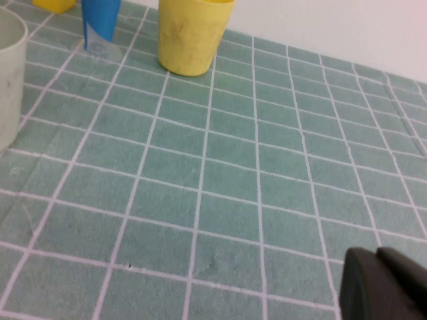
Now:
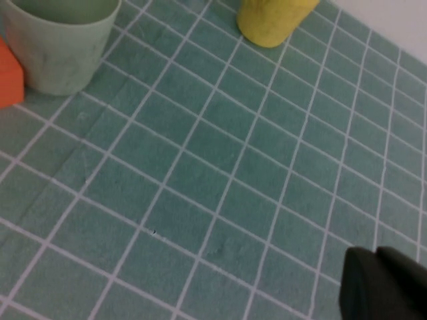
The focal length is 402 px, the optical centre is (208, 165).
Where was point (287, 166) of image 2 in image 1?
[254, 168]
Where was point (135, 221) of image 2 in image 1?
[103, 260]
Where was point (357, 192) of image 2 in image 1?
[332, 175]
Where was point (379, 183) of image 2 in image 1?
[349, 162]
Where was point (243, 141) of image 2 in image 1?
[201, 155]
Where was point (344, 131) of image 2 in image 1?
[297, 127]
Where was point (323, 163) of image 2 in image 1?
[288, 158]
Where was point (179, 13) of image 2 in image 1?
[99, 64]
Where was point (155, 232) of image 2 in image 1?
[130, 265]
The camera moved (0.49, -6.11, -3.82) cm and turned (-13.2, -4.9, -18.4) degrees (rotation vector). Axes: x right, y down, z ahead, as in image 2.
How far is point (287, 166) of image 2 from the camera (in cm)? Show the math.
Same point in image 1: (254, 168)
Lens distortion: small
With the camera's turn undone = (254, 168) rotated by (13.2, 4.9, 18.4) degrees = (302, 96)
Parallax in y = 96 - 166 = -70 px
Pixels from centre = 96 - 165 = -69 px
Depth = (focal length × move down - pixels from centre × move ahead) / parallax = (402 × (-6.11) - (-69) × (-3.82)) / (-70) = (-2456.22 - 263.58) / (-70) = -2719.8 / (-70) = 38.9 cm
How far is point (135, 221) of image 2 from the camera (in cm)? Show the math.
Same point in image 1: (103, 260)
Lens distortion: small
With the camera's turn undone = (103, 260) rotated by (13.2, 4.9, 18.4) degrees = (131, 135)
Parallax in y = 135 - 221 = -86 px
Pixels from centre = 135 - 165 = -30 px
Depth = (focal length × move down - pixels from centre × move ahead) / parallax = (402 × (-6.11) - (-30) × (-3.82)) / (-86) = (-2456.22 - 114.6) / (-86) = -2570.82 / (-86) = 29.9 cm
